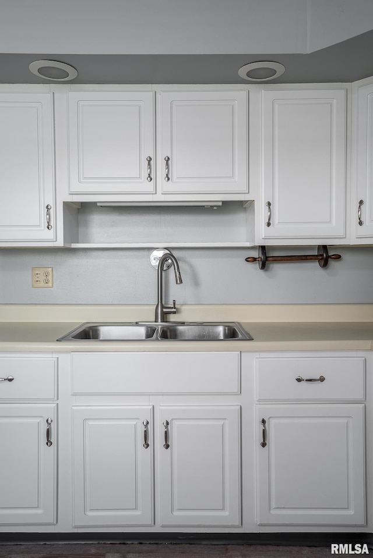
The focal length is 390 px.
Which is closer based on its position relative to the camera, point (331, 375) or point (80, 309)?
point (331, 375)

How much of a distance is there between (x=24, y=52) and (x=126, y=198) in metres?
0.73

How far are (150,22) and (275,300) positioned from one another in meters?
1.50

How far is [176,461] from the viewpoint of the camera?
5.41 feet

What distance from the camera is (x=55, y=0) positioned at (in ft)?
5.29

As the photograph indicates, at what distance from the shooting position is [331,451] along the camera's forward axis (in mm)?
1647

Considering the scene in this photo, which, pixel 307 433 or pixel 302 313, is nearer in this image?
pixel 307 433

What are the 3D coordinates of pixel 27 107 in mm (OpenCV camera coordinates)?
(-770, -828, 1908)

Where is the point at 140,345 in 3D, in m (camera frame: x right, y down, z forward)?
(-0.19, 0.28, 1.64)

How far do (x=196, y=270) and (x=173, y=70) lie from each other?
1023 mm

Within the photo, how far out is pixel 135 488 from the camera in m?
1.65

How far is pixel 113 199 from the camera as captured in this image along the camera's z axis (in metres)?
1.96

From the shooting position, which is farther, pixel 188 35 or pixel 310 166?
pixel 310 166

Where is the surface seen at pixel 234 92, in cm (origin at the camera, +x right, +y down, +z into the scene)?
(23, -90, 191)

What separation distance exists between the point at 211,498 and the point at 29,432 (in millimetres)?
807

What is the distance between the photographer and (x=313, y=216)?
1944 mm

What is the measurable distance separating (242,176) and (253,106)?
34cm

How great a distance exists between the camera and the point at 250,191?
1948 mm

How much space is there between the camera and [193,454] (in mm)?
1644

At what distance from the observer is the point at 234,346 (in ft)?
5.39

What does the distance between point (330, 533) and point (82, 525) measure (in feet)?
3.48
